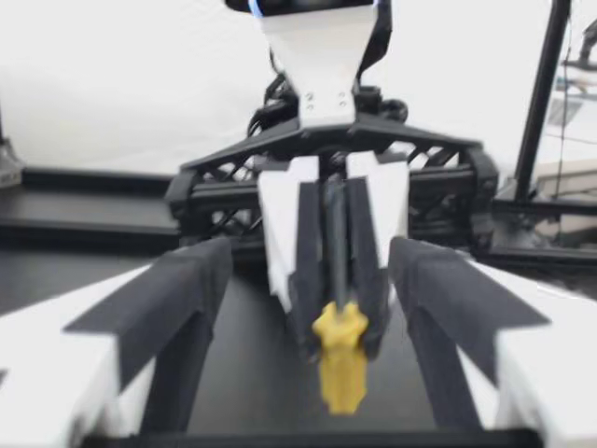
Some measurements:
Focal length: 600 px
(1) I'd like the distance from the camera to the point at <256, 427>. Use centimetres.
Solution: roughly 43.2 centimeters
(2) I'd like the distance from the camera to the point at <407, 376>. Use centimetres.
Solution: roughly 49.4 centimeters
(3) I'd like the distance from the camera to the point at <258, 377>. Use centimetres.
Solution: roughly 48.2 centimeters
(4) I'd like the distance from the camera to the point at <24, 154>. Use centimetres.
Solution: roughly 84.6 centimeters
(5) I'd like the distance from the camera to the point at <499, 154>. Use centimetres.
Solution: roughly 83.7 centimeters
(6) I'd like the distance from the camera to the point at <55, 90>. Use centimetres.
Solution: roughly 82.6 centimeters
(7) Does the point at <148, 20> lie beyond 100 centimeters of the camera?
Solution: no
